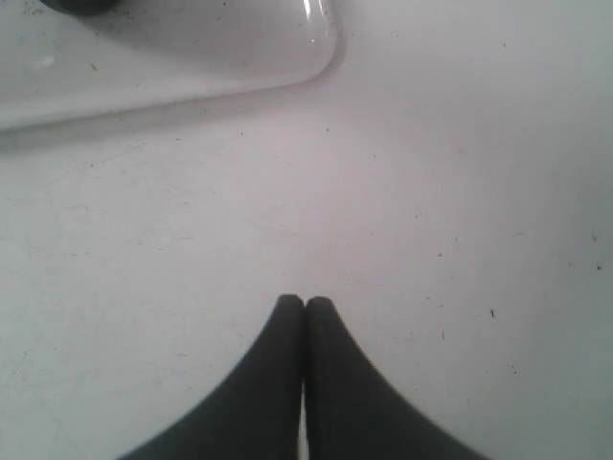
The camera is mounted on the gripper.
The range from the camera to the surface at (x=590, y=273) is 304 mm.
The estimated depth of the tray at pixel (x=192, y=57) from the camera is 309 mm.
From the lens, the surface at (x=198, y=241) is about 294 mm away.
